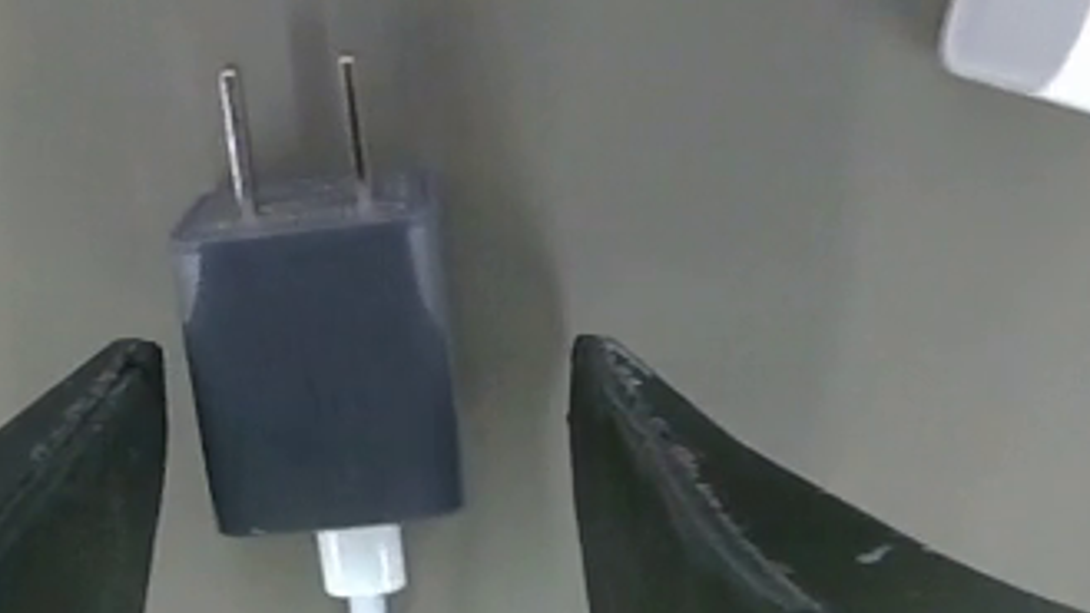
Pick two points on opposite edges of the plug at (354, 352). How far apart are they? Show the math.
Real size ≈ 2.7 cm
Edge pixels: (189, 366), (450, 344)
Apparent size = √((450 - 189)² + (366 - 344)²) = 262 px
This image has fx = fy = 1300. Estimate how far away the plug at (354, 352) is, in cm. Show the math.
Depth = focal length · real size / apparent size = 1300 · 2.7 / 262 = 13.4 cm
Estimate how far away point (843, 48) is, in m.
0.15
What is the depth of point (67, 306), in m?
0.16
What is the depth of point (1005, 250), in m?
0.15
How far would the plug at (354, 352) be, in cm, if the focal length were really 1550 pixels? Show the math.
Depth = focal length · real size / apparent size = 1550 · 2.7 / 262 = 16.0 cm
